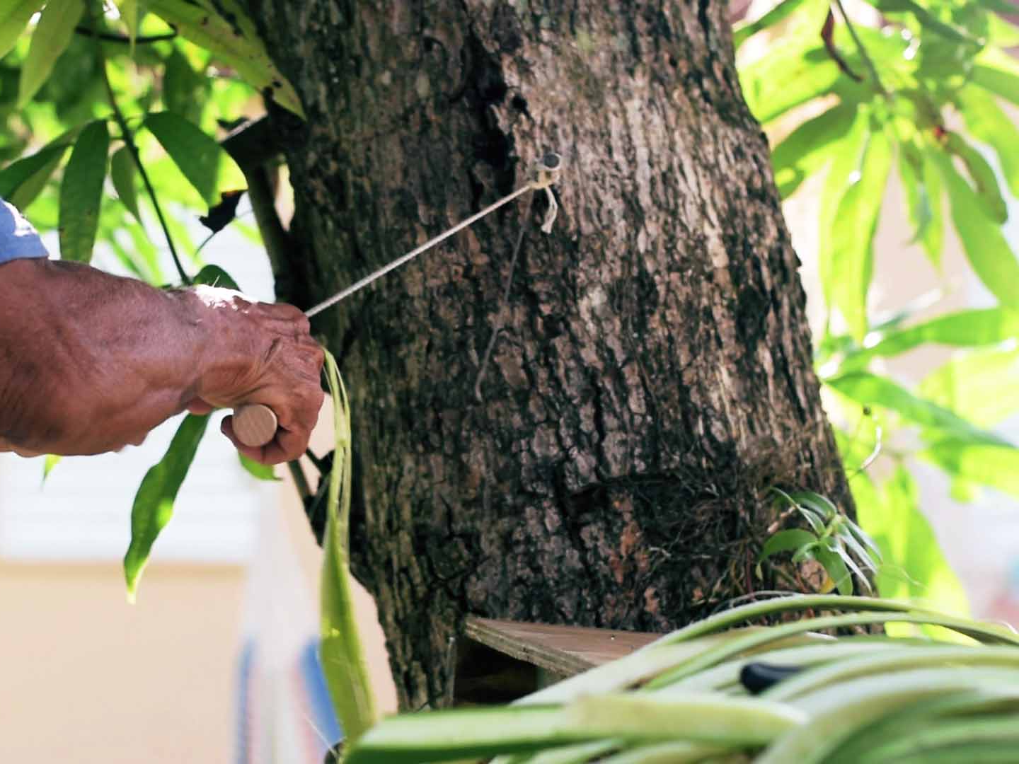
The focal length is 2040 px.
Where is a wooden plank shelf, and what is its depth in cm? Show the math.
Location: (531, 657)
Opposite edges: (456, 670), (659, 635)
Apparent span = √((659 − 456)² + (670 − 635)²) = 206 px
Actual span ≈ 14.4 cm
Depth = focal length × actual span ÷ apparent span = 2040 × 14.4 ÷ 206 = 142.6 cm
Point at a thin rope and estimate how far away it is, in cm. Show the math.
Location: (541, 181)
Opposite edges: (307, 314), (560, 173)
Apparent span = √((560 − 307)² + (314 − 173)²) = 290 px
Actual span ≈ 22.2 cm
Depth = focal length × actual span ÷ apparent span = 2040 × 22.2 ÷ 290 = 156.2 cm
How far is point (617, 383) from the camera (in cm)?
156.1
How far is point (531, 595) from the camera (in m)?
1.558
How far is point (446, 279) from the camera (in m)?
1.618
